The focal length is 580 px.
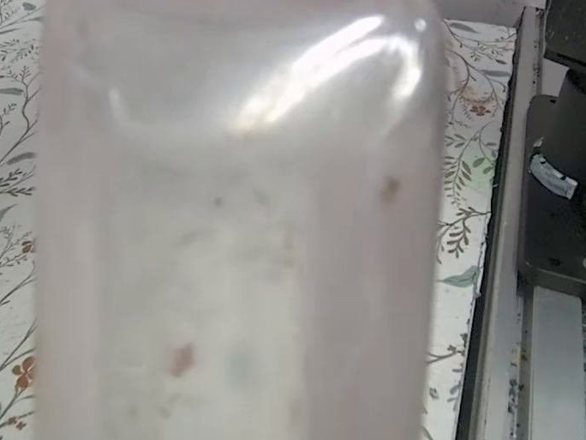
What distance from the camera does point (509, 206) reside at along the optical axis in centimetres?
36.8

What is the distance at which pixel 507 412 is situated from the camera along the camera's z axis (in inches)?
10.49

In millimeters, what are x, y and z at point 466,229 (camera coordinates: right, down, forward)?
(97, 4, 352)

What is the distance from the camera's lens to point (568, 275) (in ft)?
1.030

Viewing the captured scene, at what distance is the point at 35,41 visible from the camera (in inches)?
20.83

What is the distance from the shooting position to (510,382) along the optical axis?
0.916 feet

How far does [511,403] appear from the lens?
27.1cm

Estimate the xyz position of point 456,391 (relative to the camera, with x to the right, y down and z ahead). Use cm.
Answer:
(6.9, 7.0, 27.1)

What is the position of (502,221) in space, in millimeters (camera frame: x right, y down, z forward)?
(118, 0, 358)

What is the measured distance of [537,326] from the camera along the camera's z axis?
0.991 feet

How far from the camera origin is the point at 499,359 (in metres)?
0.285

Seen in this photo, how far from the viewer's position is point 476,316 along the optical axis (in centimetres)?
31.0
